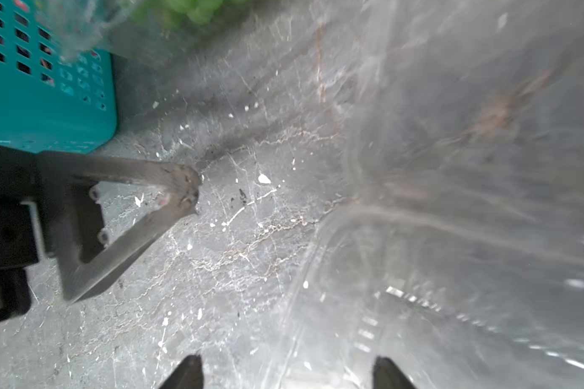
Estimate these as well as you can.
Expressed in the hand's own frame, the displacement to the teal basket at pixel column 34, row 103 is 17 cm left, 6 cm up and 13 cm forward.
